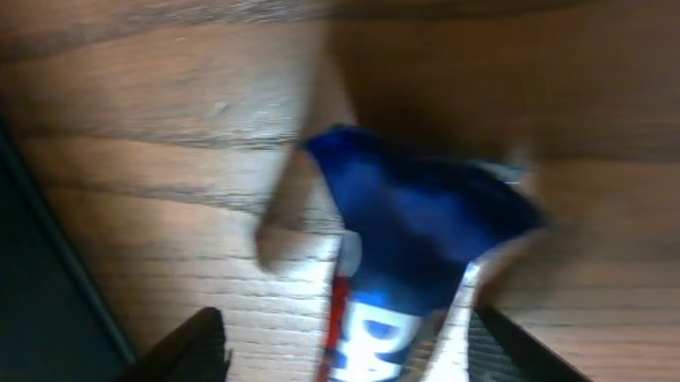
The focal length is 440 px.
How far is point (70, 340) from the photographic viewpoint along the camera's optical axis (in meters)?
0.119

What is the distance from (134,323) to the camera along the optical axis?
5.19 inches

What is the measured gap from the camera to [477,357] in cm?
8.4

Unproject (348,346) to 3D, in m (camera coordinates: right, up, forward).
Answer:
(0.001, -0.025, 0.071)

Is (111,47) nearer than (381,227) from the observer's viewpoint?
No

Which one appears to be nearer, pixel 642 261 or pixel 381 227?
pixel 381 227

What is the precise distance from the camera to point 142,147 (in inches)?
3.81

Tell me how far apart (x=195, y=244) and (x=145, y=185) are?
19mm

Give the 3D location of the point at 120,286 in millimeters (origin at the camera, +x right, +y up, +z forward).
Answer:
(-62, -27, 124)

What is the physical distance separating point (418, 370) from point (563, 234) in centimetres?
3.7

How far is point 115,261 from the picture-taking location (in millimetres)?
119

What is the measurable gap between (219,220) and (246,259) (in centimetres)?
1.2

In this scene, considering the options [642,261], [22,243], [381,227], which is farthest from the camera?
[22,243]

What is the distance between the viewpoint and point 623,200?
0.076 meters

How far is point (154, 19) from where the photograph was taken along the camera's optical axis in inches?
3.17

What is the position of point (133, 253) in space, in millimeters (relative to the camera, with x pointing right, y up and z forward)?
(-54, -16, 116)

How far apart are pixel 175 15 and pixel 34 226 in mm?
69

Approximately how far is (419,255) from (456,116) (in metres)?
0.028

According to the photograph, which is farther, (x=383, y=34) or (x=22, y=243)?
(x=22, y=243)

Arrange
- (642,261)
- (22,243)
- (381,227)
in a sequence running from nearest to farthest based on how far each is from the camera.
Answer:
(381,227) < (642,261) < (22,243)

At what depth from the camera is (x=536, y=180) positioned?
7.8 cm

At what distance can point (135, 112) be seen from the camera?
92mm
